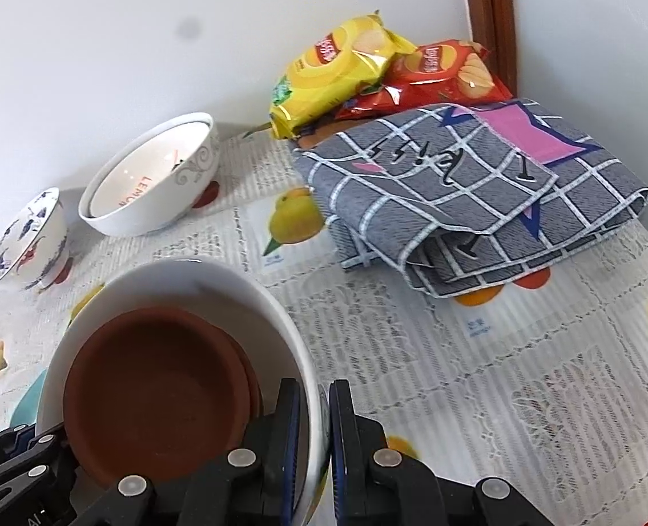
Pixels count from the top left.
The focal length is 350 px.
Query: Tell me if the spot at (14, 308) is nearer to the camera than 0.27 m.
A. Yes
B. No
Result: B.
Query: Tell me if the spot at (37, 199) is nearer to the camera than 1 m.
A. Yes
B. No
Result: A.
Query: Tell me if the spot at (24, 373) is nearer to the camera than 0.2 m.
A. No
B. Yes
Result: A.
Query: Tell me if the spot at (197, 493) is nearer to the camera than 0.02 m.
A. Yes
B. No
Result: B.
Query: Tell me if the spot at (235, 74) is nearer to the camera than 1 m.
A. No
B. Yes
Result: B.
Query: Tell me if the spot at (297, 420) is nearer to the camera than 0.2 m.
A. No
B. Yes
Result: B.
